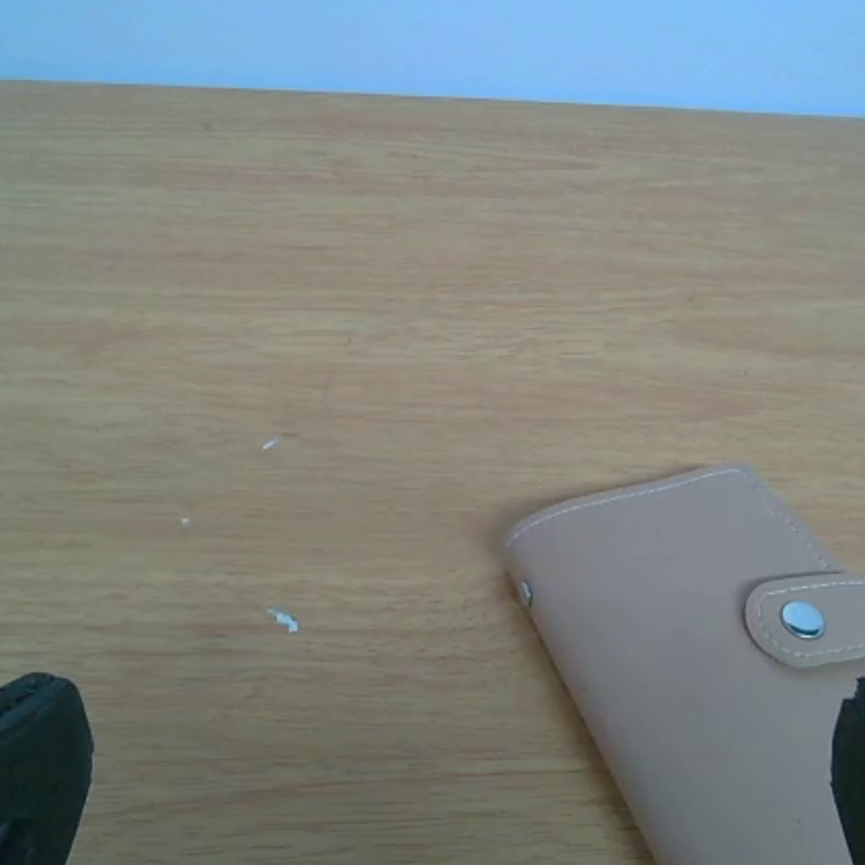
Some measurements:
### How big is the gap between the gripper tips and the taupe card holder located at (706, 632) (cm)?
10.8

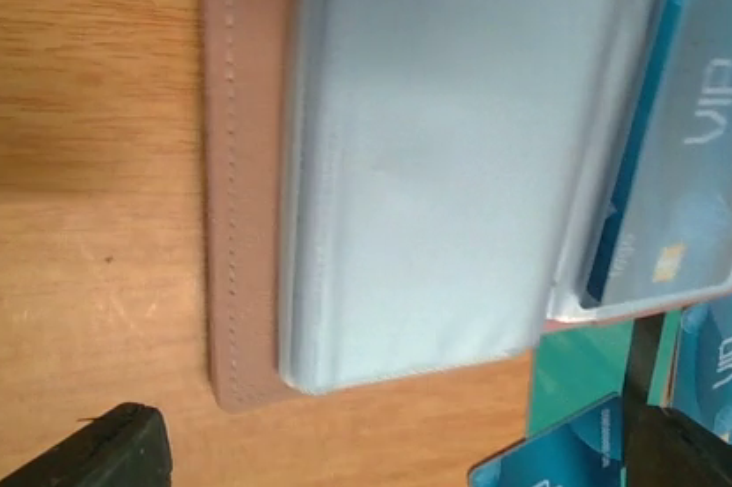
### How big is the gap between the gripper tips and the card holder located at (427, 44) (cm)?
6.7

